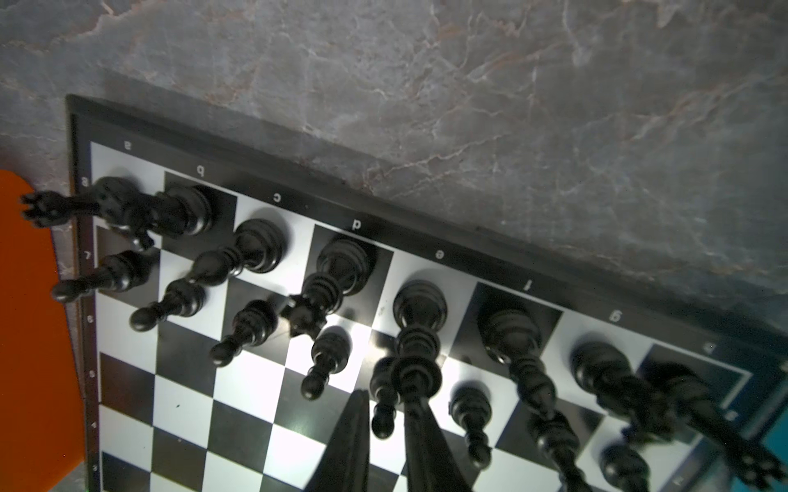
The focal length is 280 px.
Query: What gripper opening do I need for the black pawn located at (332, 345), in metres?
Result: 0.012 m
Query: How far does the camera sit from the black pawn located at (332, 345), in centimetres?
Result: 10.9 cm
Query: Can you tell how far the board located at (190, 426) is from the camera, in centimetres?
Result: 14.0 cm
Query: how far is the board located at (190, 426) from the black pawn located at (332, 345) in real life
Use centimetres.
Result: 9.8 cm
